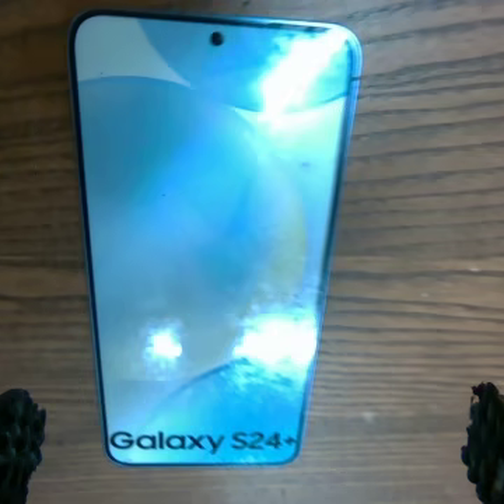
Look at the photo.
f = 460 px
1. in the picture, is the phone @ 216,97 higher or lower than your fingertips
Higher
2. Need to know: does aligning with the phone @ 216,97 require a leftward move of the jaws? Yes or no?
Yes
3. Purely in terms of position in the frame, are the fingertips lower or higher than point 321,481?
Higher
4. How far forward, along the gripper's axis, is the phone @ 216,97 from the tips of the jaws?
2.2 inches
